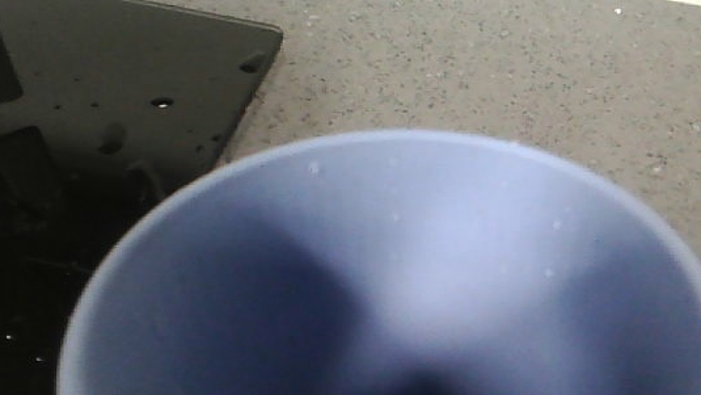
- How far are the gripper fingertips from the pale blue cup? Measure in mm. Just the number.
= 8
